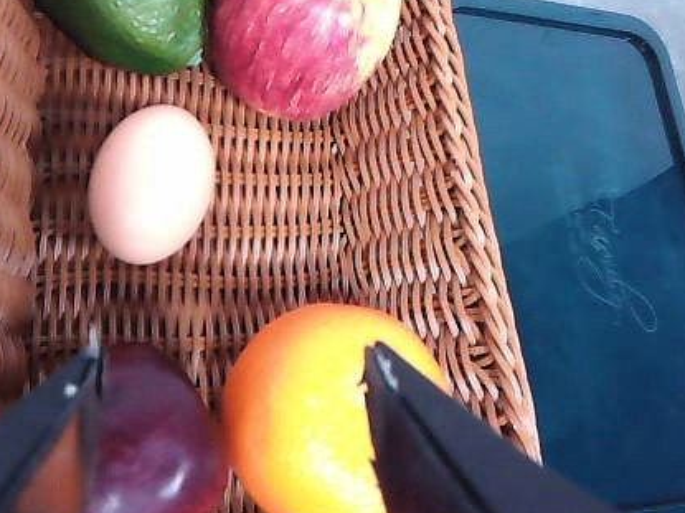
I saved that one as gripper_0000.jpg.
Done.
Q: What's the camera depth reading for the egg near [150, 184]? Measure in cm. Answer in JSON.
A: {"estimate_cm": 25.6}
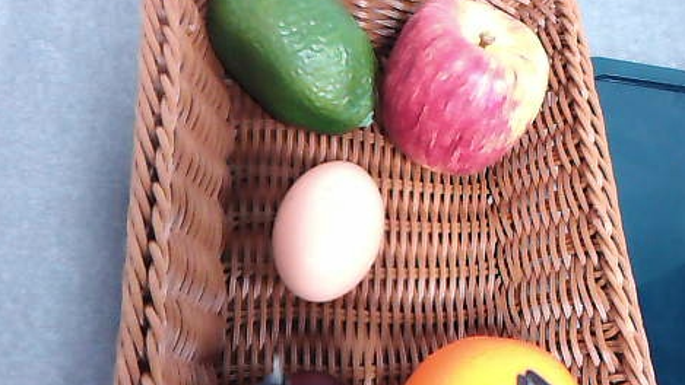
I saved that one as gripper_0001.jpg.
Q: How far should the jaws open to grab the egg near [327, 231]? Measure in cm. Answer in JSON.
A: {"estimate_cm": 4.5}
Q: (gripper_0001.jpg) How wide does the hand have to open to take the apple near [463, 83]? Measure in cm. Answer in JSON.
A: {"estimate_cm": 6.8}
